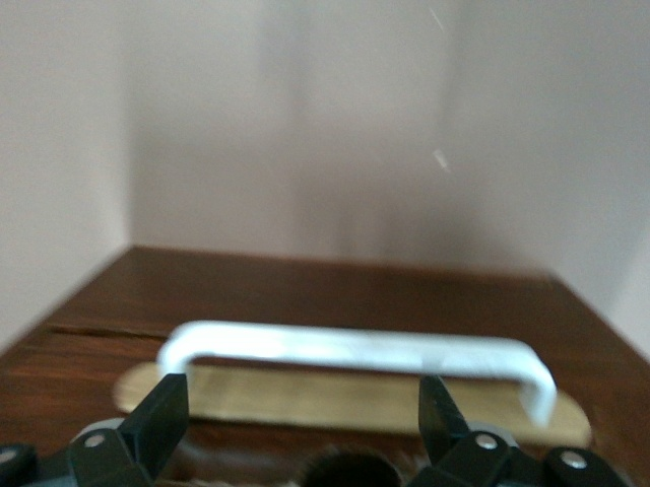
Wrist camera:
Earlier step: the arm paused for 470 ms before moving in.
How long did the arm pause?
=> 470 ms
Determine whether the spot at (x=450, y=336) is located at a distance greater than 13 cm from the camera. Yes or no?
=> yes
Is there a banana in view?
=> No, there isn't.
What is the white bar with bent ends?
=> It looks like a handle.
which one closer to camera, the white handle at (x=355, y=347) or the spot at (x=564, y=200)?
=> the white handle at (x=355, y=347)
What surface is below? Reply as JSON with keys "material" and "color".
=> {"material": "wood", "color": "dark brown"}
